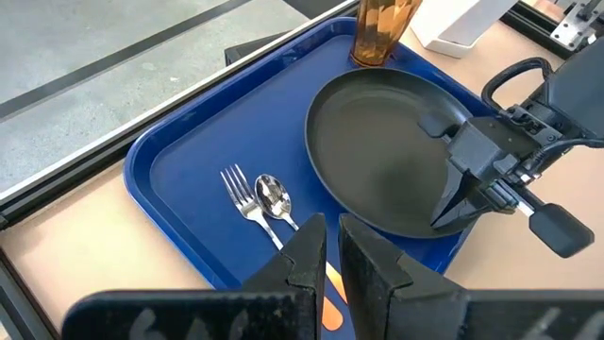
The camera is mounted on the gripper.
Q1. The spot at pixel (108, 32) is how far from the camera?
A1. 1.657 m.

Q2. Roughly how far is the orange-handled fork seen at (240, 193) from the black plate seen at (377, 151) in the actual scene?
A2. 0.195 m.

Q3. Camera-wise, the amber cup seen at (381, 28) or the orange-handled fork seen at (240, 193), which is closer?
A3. The orange-handled fork.

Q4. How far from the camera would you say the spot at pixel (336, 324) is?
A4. 0.316 m.

